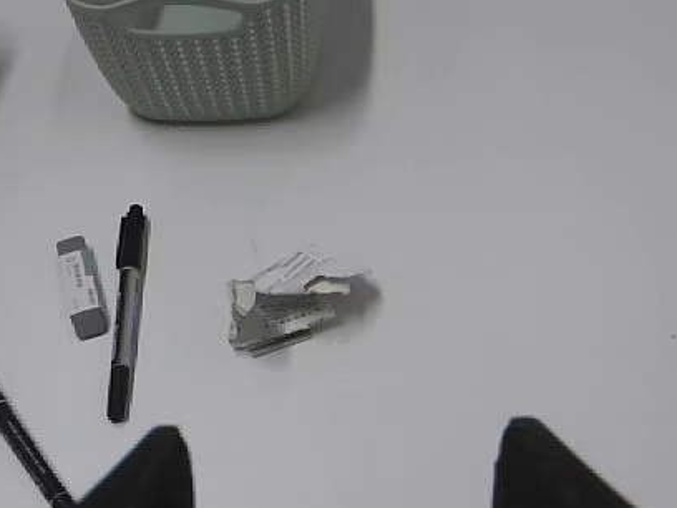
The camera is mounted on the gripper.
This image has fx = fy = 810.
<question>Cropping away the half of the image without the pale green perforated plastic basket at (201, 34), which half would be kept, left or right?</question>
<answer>Left</answer>
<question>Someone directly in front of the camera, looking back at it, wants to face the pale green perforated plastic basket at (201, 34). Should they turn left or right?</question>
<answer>Right</answer>
